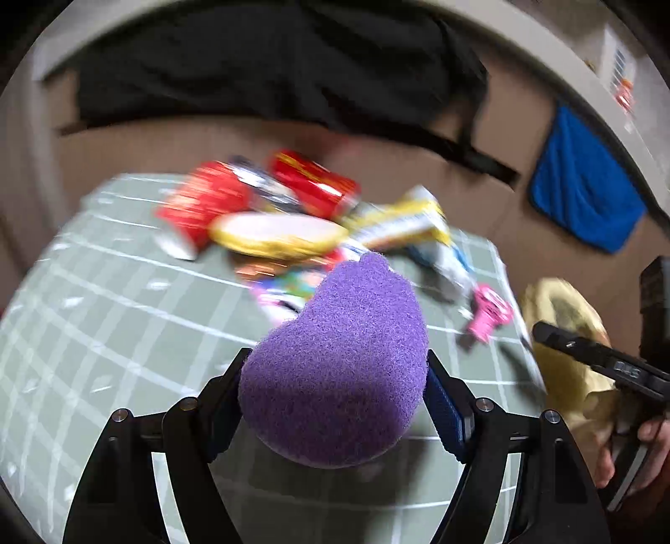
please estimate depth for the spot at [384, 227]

The spot at [384, 227] is at a depth of 9.0 inches.

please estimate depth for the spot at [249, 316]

The spot at [249, 316] is at a depth of 7.4 inches.

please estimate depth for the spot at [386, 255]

The spot at [386, 255] is at a depth of 10.6 inches.

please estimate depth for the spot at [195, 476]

The spot at [195, 476] is at a depth of 1.7 inches.

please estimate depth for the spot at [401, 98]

The spot at [401, 98] is at a depth of 8.7 inches.

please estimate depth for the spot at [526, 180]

The spot at [526, 180] is at a depth of 10.5 inches.

